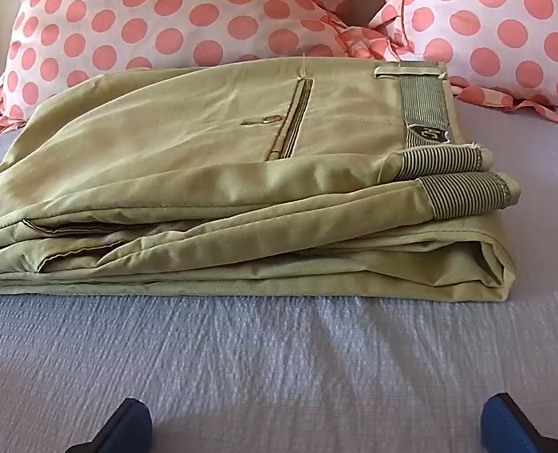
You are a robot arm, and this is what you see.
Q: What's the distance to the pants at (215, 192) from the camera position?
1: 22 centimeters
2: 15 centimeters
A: 2
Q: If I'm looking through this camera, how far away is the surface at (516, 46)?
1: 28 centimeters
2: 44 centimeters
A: 1
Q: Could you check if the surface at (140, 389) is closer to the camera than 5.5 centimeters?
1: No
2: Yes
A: 1
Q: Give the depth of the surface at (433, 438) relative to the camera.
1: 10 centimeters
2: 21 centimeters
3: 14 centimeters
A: 1
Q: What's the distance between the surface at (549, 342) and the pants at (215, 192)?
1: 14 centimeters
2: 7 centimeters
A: 1
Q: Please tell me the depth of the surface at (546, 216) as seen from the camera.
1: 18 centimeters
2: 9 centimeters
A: 1
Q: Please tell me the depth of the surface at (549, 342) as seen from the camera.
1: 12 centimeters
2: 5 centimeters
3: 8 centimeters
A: 1
